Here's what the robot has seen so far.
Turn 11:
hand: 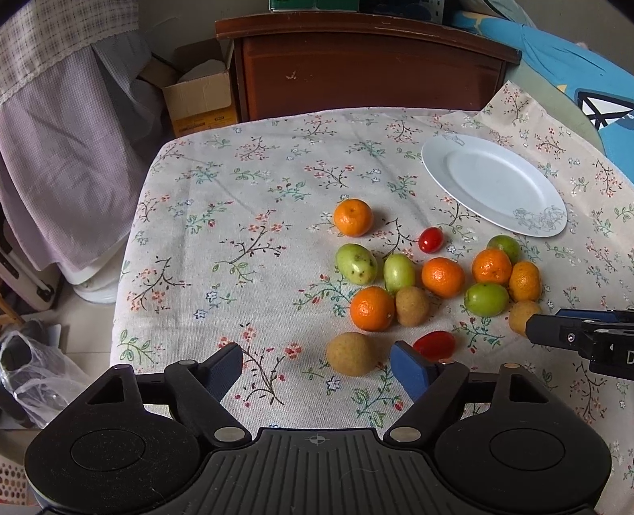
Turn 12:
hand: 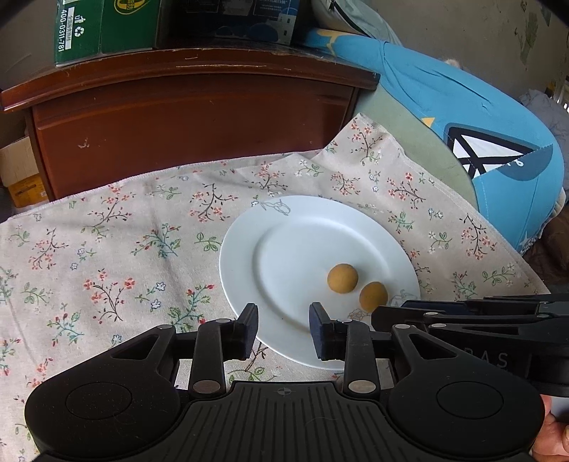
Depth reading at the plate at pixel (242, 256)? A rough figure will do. I'd say 244 mm.
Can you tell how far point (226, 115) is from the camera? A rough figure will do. I'd say 297 mm.
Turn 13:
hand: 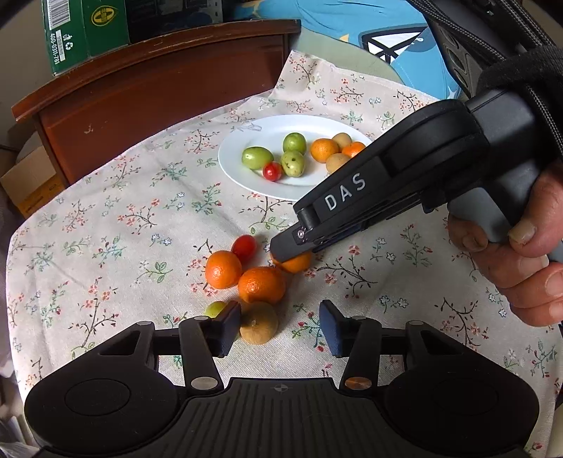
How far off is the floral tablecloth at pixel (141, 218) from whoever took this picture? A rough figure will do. 257 mm.
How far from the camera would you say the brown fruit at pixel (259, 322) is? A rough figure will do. 163 mm, roughly.
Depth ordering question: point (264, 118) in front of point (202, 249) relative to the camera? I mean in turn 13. No
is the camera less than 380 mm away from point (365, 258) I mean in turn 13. Yes
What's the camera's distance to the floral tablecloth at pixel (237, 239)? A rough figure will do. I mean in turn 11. Looks like 253 mm.
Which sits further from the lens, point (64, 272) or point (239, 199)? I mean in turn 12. I'd go with point (239, 199).
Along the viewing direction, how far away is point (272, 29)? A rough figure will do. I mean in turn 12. Somewhere near 380 mm.
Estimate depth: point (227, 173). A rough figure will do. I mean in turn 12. It's roughly 340 mm from the lens.
